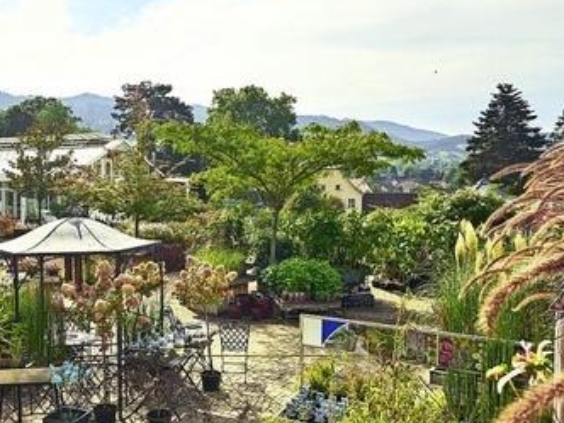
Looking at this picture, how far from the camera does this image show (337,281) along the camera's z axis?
37.5ft

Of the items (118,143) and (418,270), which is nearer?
(418,270)

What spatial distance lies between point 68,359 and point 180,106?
62.2 metres

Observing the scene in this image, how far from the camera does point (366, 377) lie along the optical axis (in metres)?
4.14

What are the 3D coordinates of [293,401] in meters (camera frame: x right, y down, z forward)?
(0.09, 1.66, 5.43)

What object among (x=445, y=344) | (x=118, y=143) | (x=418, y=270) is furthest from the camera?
(x=118, y=143)

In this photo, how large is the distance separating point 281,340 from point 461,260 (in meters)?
4.02

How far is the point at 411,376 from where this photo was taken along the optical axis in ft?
13.0

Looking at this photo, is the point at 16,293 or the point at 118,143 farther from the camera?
the point at 118,143

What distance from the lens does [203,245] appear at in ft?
51.8

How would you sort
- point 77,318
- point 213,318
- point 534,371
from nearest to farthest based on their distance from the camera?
point 534,371 → point 77,318 → point 213,318

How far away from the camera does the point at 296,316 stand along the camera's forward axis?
1108 cm

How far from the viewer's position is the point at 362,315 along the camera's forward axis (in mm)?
11154

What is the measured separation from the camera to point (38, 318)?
20.0 ft

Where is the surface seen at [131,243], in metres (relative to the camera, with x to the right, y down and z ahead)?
(-1.80, 0.39, 7.28)

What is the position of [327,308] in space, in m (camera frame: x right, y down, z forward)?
(0.78, 1.74, 11.26)

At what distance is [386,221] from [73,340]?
853cm

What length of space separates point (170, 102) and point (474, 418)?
64362 millimetres

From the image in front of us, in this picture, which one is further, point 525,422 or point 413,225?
point 413,225

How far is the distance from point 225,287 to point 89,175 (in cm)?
1446

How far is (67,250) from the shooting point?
663 cm

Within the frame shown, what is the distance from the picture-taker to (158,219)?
1803 centimetres

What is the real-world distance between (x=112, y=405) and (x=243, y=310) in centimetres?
524
